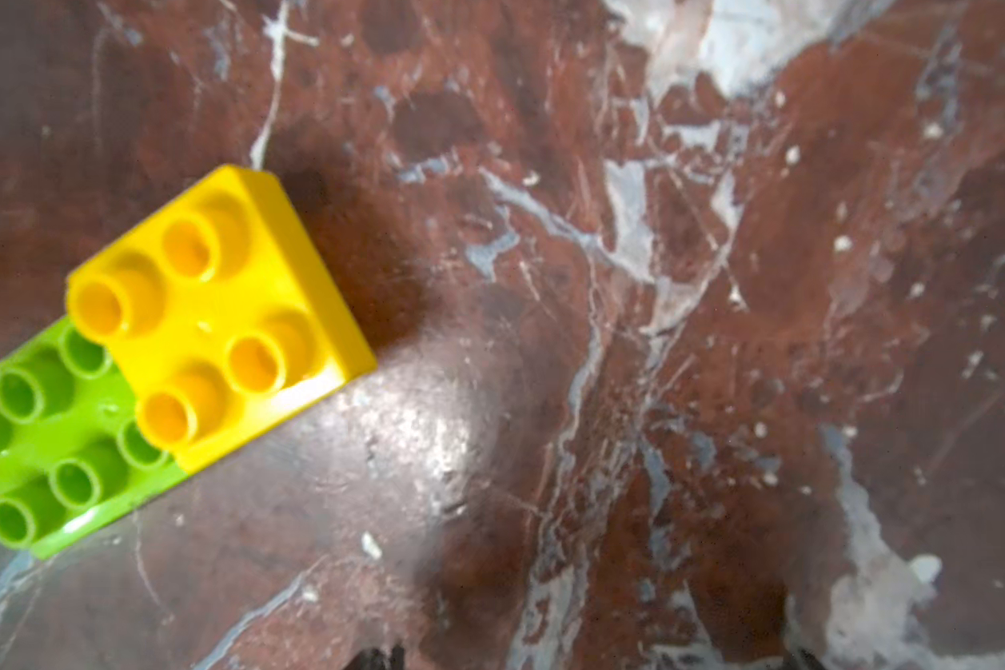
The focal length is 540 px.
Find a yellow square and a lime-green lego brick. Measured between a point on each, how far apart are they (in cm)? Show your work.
Yellow square: at (210, 302), depth: about 7.8 cm
Lime-green lego brick: at (34, 422), depth: about 9.1 cm
Difference in the image plane: about 4.2 cm
Depth difference = 9.1 - 7.8 = 1.3 cm
Straight-line distance = sqrt(difference in the image plane^2 + depth difference^2) = sqrt(4.2^2 + 1.3^2) = 4.4 cm
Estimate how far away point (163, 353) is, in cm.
8.1
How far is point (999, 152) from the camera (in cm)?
7.9
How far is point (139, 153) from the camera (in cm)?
9.3
